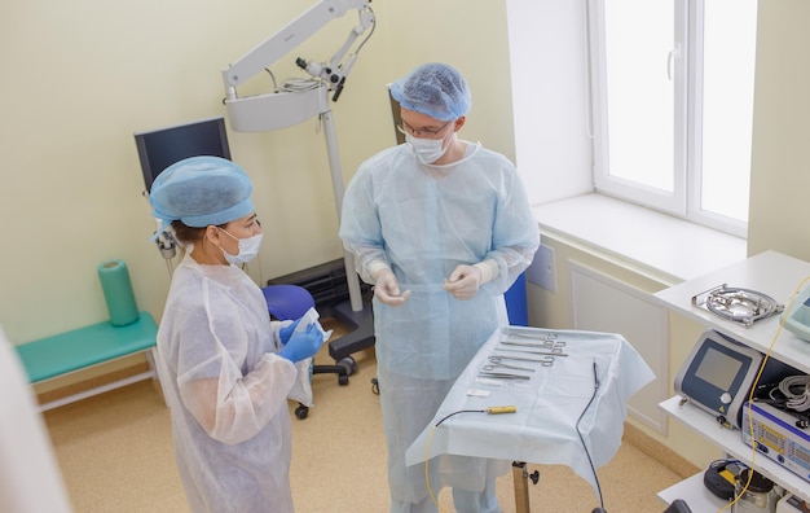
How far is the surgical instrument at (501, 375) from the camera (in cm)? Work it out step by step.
Edge pixels: (479, 374), (530, 378)
Physical size ≈ 11.8 cm
Size in the image = √((530 − 479)² + (378 − 374)²) = 51 px
Focal length ≈ 770 px
Distance from the camera = focal length × physical size / size in the image = 770 × 11.8 / 51 = 178.2 cm
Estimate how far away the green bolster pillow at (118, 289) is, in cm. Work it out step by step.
Edge pixels: (110, 261), (127, 325)
Physical size ≈ 29.1 cm
Size in the image = √((127 − 110)² + (325 − 261)²) = 66 px
Distance from the camera = focal length × physical size / size in the image = 770 × 29.1 / 66 = 339.5 cm
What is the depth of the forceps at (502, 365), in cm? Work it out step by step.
Edge pixels: (488, 364), (535, 369)
Physical size ≈ 11.3 cm
Size in the image = √((535 − 488)² + (369 − 364)²) = 47 px
Distance from the camera = focal length × physical size / size in the image = 770 × 11.3 / 47 = 185.1 cm
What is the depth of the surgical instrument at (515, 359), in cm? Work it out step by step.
Edge pixels: (490, 356), (546, 362)
Physical size ≈ 13.9 cm
Size in the image = √((546 − 490)² + (362 − 356)²) = 56 px
Distance from the camera = focal length × physical size / size in the image = 770 × 13.9 / 56 = 191.1 cm
